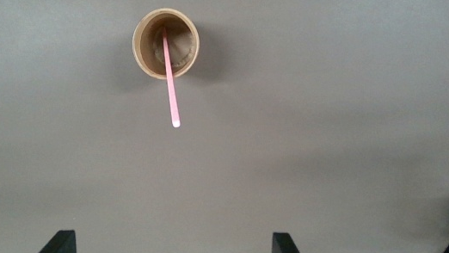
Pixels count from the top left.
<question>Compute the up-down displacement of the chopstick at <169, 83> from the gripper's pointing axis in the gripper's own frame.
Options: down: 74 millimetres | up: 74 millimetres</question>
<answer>up: 74 millimetres</answer>
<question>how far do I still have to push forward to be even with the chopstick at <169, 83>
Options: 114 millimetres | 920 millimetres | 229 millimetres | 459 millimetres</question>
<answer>229 millimetres</answer>
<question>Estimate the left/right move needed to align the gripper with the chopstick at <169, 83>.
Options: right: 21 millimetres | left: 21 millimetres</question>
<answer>left: 21 millimetres</answer>
